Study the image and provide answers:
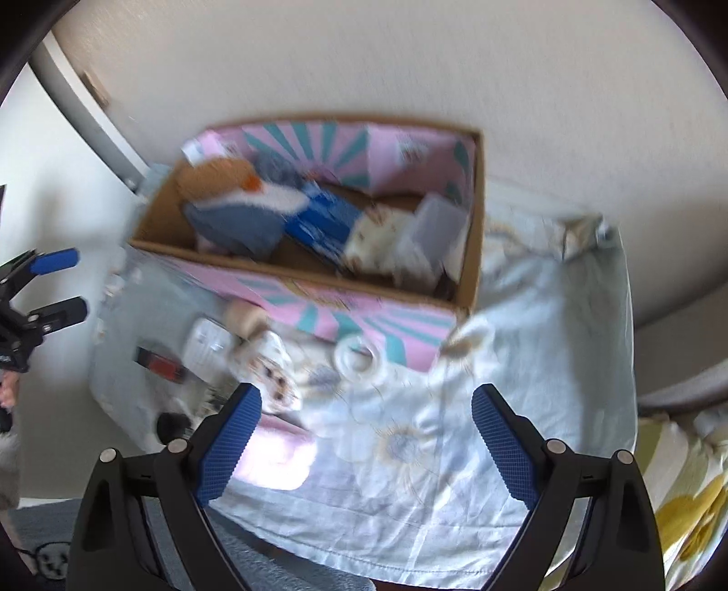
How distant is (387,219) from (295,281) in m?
0.10

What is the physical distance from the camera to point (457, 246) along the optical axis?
174mm

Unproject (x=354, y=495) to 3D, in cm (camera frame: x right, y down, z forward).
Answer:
(-0.8, 16.1, 19.7)

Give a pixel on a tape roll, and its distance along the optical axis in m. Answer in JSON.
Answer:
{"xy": [357, 357], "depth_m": 0.236}

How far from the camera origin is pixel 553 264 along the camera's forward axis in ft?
0.80

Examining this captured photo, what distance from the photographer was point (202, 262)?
0.17 m

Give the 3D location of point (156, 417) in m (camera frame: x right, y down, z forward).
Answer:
(-0.238, 0.128, 0.234)

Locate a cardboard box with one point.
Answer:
(473,237)

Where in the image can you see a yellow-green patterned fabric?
(683,478)

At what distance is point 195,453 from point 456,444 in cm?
20.4

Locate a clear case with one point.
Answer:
(432, 232)

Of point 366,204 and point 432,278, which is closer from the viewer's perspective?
point 432,278

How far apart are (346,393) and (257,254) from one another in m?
0.15

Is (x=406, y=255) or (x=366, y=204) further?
(x=366, y=204)

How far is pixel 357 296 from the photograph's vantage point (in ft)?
0.50

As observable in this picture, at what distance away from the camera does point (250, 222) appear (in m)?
0.22

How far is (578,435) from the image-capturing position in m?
0.19

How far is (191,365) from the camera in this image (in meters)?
0.25

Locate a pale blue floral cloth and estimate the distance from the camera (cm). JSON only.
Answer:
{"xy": [523, 364], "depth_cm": 22.0}

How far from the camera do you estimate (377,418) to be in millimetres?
219

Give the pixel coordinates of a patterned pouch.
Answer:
(273, 373)

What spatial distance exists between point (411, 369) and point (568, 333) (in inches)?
6.50
